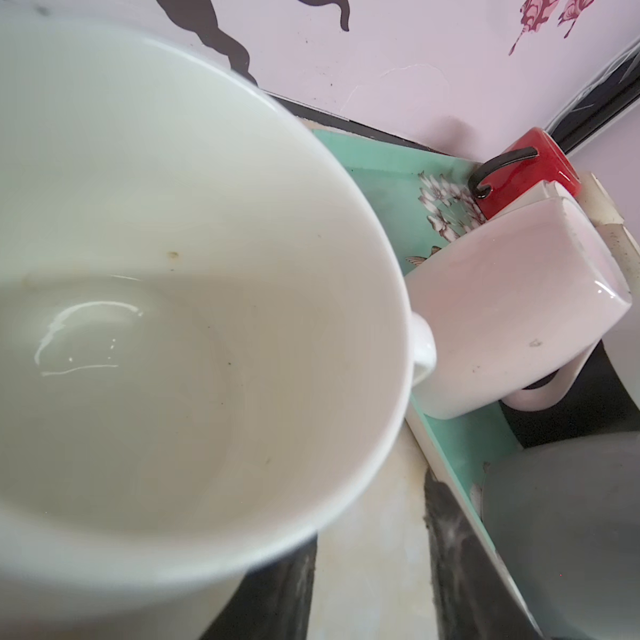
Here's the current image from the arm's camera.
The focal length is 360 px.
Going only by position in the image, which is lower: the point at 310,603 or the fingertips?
The point at 310,603 is lower in the image.
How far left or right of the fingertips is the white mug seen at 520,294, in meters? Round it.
Something like 0.06 m to the right.
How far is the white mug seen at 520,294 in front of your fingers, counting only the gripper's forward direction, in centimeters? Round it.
7 cm forward.
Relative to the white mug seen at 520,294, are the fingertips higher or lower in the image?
The fingertips are lower in the image.
